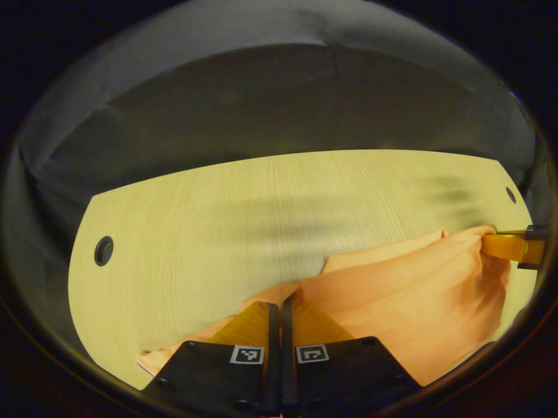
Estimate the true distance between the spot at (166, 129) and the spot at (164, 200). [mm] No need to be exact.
124mm.
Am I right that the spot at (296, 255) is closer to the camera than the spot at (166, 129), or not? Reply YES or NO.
YES.
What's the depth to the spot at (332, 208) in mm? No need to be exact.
210mm.
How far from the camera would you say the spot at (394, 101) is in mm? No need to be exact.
196mm.
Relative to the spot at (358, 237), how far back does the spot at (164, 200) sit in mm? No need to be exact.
51mm.
